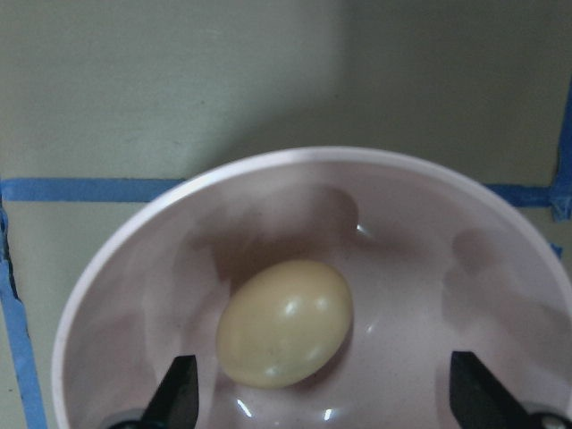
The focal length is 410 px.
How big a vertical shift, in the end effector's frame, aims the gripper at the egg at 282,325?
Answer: 0.021 metres up.
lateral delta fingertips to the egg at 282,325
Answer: 0.014 metres left.
